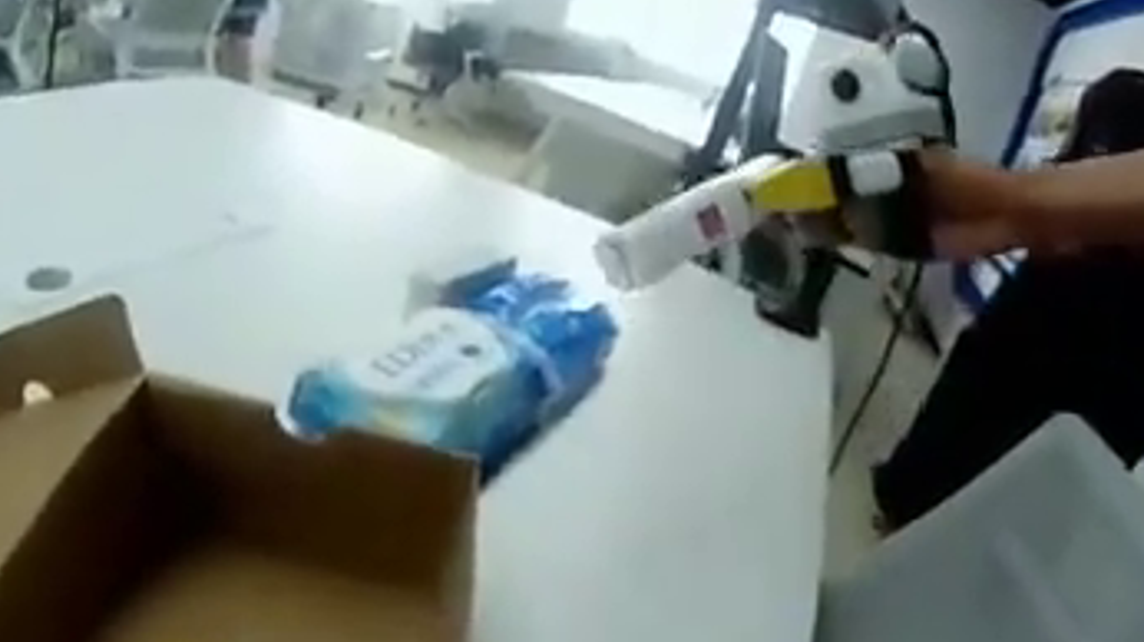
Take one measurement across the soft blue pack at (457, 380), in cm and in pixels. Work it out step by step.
Actual size ≈ 10.7 cm
Opposite edges: (416, 312), (505, 459)
Apparent size = √((505 − 416)² + (459 − 312)²) = 172 px
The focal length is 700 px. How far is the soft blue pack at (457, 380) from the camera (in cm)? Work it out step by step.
Distance = focal length × actual size ÷ apparent size = 700 × 10.7 ÷ 172 = 43.5 cm
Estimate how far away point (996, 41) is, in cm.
319.4
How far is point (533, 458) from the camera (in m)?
0.47
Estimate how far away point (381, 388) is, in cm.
37.1
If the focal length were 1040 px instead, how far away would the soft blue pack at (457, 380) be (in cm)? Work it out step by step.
Distance = focal length × actual size ÷ apparent size = 1040 × 10.7 ÷ 172 = 64.7 cm
